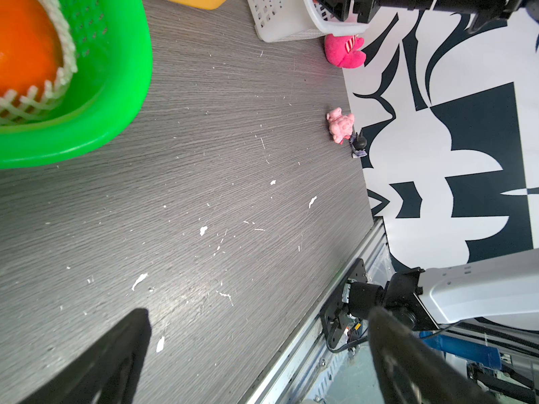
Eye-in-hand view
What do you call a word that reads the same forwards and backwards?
A palindrome

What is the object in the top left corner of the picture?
It is a bright green plastic container with something orange inside it.

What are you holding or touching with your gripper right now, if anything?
Nothing

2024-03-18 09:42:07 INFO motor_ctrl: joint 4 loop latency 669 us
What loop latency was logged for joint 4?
669 us

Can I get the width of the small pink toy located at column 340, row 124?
56mm

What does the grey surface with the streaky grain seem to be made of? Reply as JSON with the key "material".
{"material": "wood or wood-look laminate"}

